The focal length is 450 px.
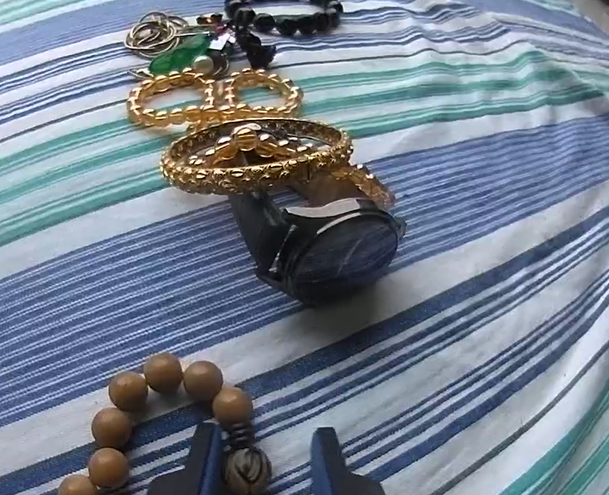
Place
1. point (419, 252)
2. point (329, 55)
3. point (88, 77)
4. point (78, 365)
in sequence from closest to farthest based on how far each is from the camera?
1. point (78, 365)
2. point (419, 252)
3. point (88, 77)
4. point (329, 55)

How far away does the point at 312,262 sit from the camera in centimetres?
12.8

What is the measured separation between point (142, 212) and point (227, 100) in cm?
7.1

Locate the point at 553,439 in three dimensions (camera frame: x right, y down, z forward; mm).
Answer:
(94, 65, 136)

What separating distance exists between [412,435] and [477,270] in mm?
75

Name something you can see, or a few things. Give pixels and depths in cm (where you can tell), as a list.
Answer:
- blue-faced watch [332,253]: 13.0 cm
- black bead bracelet [285,10]
- large carved bead [247,469]: 10.8 cm
- brown wooden bead bracelet [122,420]

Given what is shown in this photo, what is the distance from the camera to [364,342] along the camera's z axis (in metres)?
0.14

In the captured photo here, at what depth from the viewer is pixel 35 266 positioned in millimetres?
137

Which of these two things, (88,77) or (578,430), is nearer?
(578,430)

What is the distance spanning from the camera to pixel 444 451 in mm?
129

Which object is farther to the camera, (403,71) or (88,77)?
(403,71)

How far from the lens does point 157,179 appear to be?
0.17 meters

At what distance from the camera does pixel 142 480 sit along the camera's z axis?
0.348ft

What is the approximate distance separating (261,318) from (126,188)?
0.07 metres

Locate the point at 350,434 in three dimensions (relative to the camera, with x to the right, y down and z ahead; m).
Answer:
(0.015, 0.055, 0.126)

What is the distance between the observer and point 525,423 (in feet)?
0.46

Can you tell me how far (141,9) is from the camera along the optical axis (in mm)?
248

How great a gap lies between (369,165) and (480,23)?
0.754 feet
